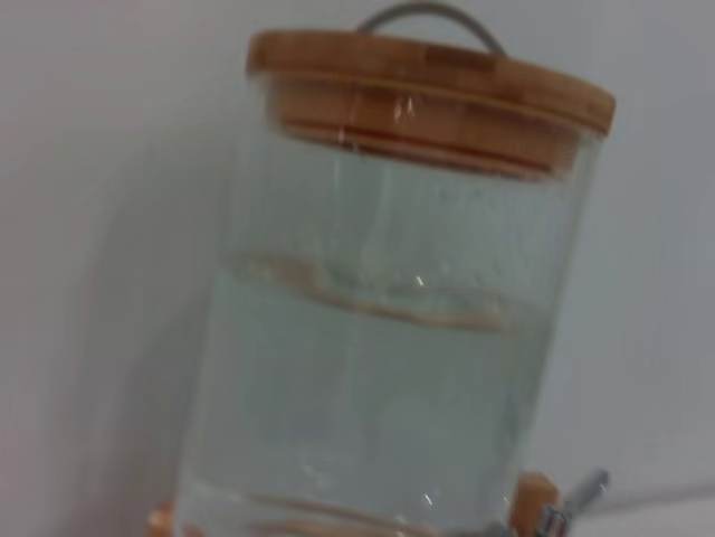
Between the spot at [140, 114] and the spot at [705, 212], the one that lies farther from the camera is the spot at [705, 212].
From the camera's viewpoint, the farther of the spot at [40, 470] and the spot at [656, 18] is the spot at [656, 18].
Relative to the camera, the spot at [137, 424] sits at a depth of 393 millimeters.
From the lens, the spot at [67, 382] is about 366 millimeters away.
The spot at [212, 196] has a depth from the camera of 367 millimeters.
